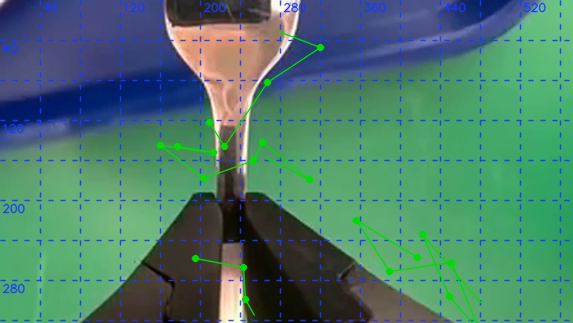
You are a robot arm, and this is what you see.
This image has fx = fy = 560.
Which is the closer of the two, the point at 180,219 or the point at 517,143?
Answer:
the point at 180,219
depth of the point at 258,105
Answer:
10.6 inches
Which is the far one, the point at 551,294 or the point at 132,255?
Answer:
the point at 551,294
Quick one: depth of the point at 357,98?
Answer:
11.0 inches
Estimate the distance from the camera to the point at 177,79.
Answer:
10.1 inches
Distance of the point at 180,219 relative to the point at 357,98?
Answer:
7.9 inches
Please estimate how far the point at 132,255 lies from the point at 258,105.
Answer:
3.8 inches
